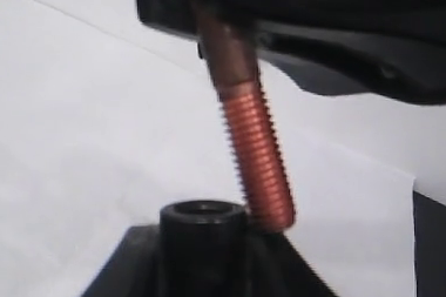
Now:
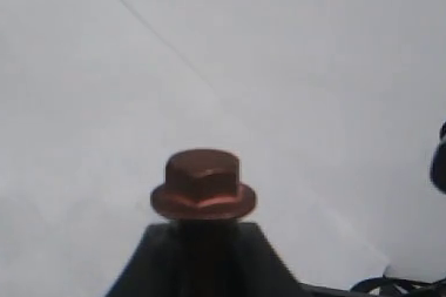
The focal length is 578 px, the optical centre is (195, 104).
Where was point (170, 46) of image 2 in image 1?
[137, 47]
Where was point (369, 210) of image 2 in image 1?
[374, 138]
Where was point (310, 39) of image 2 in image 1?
out of view
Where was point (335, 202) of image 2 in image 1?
[340, 141]
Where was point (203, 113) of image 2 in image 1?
[187, 100]
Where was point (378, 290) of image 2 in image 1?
moved
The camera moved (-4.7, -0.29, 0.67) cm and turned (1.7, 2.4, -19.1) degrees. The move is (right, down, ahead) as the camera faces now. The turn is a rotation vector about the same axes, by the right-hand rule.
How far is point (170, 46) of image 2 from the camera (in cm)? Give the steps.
In image 1: (137, 47)
Lens distortion: small
Without the rotation = (137, 47) rotated by (-1.7, -2.4, 19.1) degrees = (132, 44)
Disparity in x = 132 - 170 = -38 px
Pixels from centre = 132 - 195 = -63 px
Depth = (focal length · move right - pixels from centre · move ahead) / disparity = (578 · (-4.7) - (-63) · 0.67) / (-38) = (-2716.6 - (-42.21)) / (-38) = -2674.39 / (-38) = 70.4 cm
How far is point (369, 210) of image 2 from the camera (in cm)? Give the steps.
In image 1: (374, 138)
Lens distortion: small
Without the rotation = (374, 138) rotated by (-1.7, -2.4, 19.1) degrees = (325, 207)
Disparity in x = 325 - 369 = -44 px
Pixels from centre = 325 - 195 = 130 px
Depth = (focal length · move right - pixels from centre · move ahead) / disparity = (578 · (-4.7) - 130 · 0.67) / (-44) = (-2716.6 - 87.1) / (-44) = -2803.7 / (-44) = 63.7 cm
